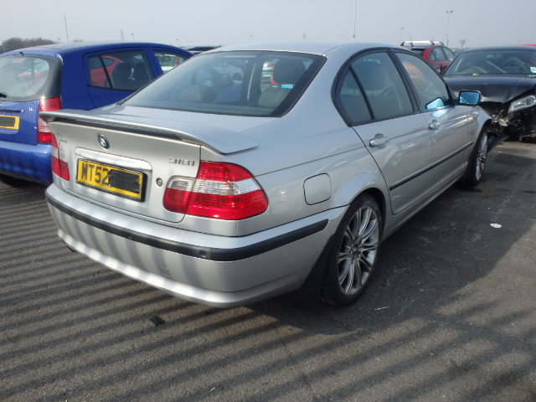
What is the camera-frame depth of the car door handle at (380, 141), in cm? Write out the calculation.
Opposite edges: (369, 140), (388, 140)
Physical size parallel to the image plane ≈ 10.0 cm
Apparent size = 388 - 369 = 19 px
Focal length ≈ 430 px
Distance = focal length * physical size / apparent size = 430 * 10.0 / 19 = 226.3 cm
